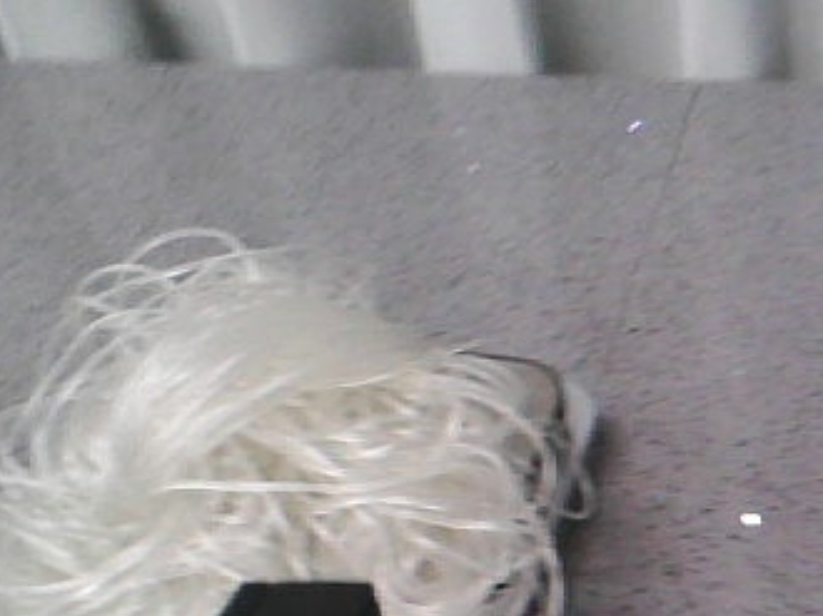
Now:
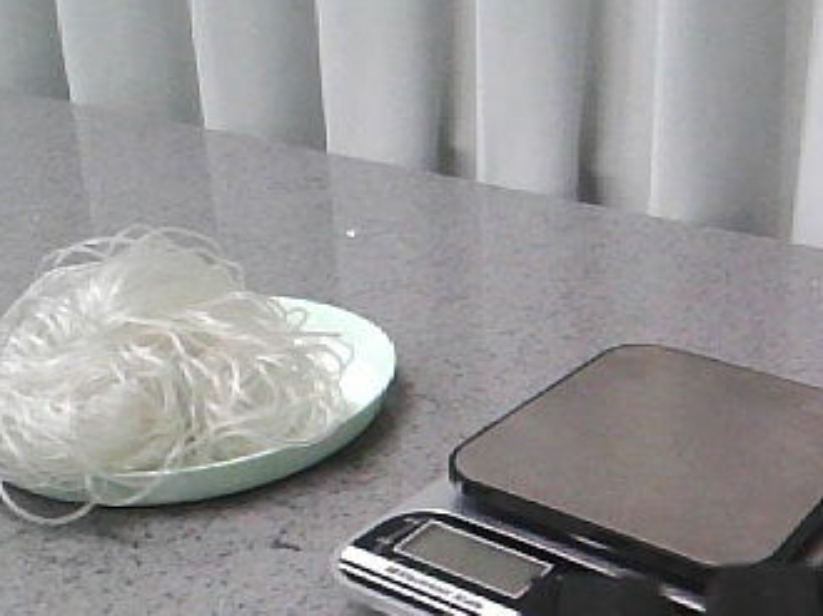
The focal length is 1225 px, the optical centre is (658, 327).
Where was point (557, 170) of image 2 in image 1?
[112, 18]
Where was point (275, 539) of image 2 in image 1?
out of view
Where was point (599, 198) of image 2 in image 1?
[180, 39]
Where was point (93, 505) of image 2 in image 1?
out of view
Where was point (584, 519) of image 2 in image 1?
out of view
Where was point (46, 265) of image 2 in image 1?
out of view
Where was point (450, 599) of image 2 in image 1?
out of view
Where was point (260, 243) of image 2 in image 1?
out of view
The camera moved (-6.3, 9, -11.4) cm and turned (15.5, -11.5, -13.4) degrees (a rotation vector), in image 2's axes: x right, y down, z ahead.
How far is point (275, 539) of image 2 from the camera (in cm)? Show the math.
Match in image 1: out of view, so can't triangulate
Depth ≈ 47.2 cm
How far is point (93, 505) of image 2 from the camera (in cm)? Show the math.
Match in image 1: out of view, so can't triangulate
Depth ≈ 48.2 cm
